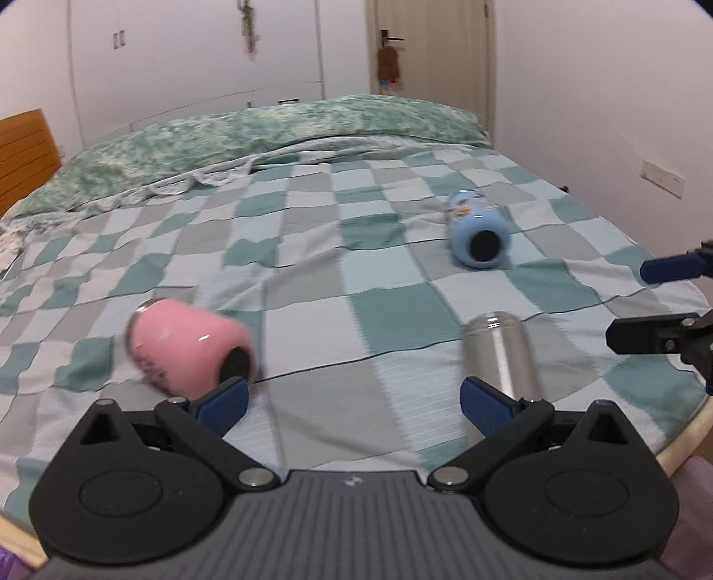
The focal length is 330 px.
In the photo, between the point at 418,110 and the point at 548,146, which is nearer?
the point at 418,110

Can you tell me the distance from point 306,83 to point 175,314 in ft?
6.529

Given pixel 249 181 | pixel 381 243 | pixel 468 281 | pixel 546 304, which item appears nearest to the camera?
pixel 546 304

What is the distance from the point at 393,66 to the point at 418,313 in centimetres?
199.0

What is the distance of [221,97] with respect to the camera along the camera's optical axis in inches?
65.83

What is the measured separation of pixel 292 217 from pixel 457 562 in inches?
22.59

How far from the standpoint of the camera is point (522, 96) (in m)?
1.696

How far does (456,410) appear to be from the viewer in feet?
0.820

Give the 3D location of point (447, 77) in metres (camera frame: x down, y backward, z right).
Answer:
(-1.467, -1.812, 0.618)

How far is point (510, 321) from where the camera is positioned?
0.828 ft

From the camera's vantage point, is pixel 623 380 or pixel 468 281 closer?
pixel 623 380

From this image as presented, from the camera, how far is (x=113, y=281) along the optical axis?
455 millimetres

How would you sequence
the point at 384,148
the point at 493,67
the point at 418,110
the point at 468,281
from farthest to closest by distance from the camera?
the point at 493,67, the point at 418,110, the point at 384,148, the point at 468,281

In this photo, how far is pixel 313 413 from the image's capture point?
258mm

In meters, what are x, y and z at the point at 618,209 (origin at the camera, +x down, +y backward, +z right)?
(-0.443, -1.239, 1.318)

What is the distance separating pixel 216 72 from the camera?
1.565 meters

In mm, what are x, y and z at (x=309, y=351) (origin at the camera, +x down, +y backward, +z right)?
(51, -315, -43)

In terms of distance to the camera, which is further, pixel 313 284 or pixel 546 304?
pixel 313 284

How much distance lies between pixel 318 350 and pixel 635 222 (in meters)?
1.665

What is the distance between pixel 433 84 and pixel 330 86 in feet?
2.242

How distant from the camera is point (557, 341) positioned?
11.55 inches

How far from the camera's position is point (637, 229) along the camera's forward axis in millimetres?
1146

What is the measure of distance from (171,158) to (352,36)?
1464 mm
